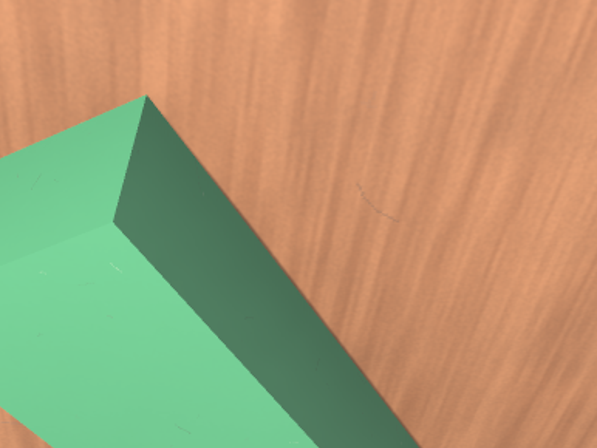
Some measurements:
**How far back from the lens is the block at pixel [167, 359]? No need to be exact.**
118 millimeters

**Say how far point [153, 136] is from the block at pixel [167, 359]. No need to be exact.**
29 millimeters

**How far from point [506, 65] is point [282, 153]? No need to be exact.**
33 millimeters

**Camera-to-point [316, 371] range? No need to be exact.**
140 millimeters

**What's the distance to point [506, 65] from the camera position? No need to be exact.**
114 millimeters

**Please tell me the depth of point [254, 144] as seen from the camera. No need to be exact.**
124 millimeters

